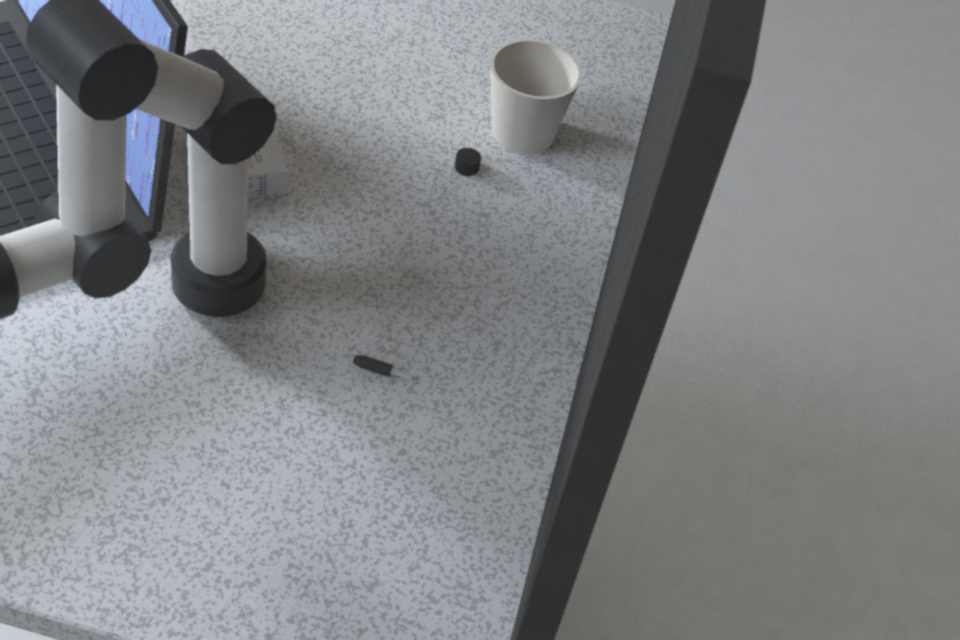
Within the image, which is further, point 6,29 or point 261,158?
point 6,29

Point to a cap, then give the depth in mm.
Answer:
(467, 161), 1261 mm

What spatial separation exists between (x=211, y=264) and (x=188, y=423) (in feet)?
0.415

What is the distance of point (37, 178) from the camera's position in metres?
1.180

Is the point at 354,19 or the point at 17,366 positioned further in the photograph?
the point at 354,19

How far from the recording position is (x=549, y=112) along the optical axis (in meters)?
1.253

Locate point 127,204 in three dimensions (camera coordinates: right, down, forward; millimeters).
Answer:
(-289, -95, 1176)

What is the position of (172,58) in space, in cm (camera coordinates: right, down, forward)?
(-20.1, -17.1, 93.7)

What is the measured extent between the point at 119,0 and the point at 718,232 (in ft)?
5.518

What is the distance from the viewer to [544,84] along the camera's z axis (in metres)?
1.309

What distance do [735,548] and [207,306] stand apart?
127.1 centimetres

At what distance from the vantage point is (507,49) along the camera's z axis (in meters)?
1.279

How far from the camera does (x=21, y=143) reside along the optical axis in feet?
3.950

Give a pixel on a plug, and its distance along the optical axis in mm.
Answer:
(378, 366), 1103 mm

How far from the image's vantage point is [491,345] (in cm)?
114.4

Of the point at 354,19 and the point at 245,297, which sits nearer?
the point at 245,297

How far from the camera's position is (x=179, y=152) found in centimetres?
124.1

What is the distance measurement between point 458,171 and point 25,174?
36.6 centimetres

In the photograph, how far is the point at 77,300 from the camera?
1118 millimetres
